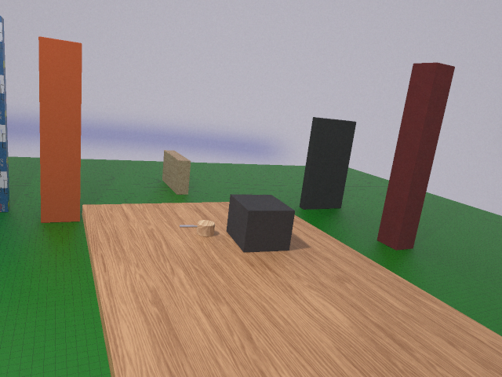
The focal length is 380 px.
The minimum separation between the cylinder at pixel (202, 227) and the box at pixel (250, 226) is 3.4 centimetres.
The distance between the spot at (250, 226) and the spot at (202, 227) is 12.5 centimetres.
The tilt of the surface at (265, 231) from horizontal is 90 deg.
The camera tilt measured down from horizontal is 13 deg.
